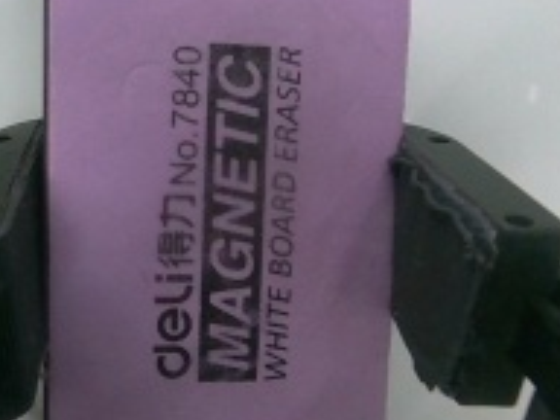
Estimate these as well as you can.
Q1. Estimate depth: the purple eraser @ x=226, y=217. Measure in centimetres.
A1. It's about 10 centimetres away.

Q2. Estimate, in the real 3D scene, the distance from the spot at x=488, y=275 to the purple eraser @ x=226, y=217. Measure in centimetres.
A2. Roughly 4 centimetres.

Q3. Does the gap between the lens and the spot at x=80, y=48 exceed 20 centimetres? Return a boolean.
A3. False

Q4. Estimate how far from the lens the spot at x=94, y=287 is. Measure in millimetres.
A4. 91 millimetres or so.

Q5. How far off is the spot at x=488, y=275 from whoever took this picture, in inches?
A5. 3 inches from the camera.

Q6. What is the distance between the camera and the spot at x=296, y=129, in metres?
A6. Roughly 0.10 metres from the viewpoint.

